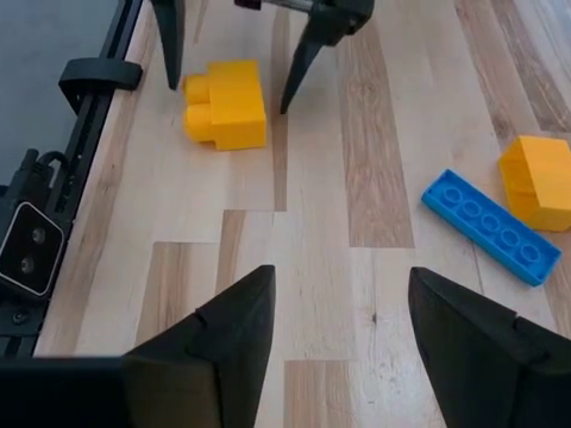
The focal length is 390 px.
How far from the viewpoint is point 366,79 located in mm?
345

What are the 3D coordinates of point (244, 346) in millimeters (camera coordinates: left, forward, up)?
(8, 74, -25)

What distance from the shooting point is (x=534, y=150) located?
274 mm

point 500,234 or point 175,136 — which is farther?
point 175,136

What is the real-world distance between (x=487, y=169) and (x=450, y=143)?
3.6cm

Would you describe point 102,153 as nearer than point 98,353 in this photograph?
No

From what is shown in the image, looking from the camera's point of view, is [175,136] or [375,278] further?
[175,136]

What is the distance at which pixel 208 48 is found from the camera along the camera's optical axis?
1.167 ft

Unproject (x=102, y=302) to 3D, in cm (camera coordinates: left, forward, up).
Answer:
(11.1, 24.1, -5.4)

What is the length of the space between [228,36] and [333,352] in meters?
0.296

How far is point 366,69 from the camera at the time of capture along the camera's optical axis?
0.351m

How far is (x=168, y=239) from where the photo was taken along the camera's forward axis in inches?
10.35

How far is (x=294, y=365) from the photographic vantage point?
226mm

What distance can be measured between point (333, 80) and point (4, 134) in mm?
1347

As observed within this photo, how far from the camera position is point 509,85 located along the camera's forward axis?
0.351 m

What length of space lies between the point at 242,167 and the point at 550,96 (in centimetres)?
29.6

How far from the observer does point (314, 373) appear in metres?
0.224

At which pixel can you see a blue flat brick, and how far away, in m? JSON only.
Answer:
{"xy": [491, 226], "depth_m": 0.265}

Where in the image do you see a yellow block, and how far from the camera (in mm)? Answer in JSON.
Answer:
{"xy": [545, 178], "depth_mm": 261}
